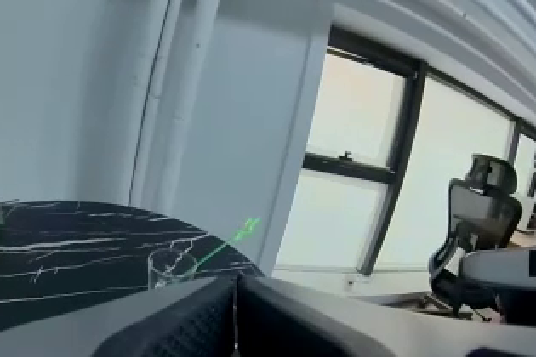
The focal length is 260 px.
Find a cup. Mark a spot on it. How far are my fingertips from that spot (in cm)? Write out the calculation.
Where the fingertips would meet: pixel (251, 270), depth: about 11.0 cm
Cup: pixel (169, 266), depth: about 42.4 cm
Ahead = object depth - fingertip depth = 42.4 - 11.0 = 31.4 cm
Right of the fingertips: about -12.2 cm
Down from the fingertips: about 14.7 cm
Distance = sqrt(ahead^2 + right^2 + down^2) = sqrt(31.4^2 + (-12.2)^2 + 14.7^2) = 36.8 cm
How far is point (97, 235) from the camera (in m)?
0.61
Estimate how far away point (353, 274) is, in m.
1.88
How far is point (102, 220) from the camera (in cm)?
69.9
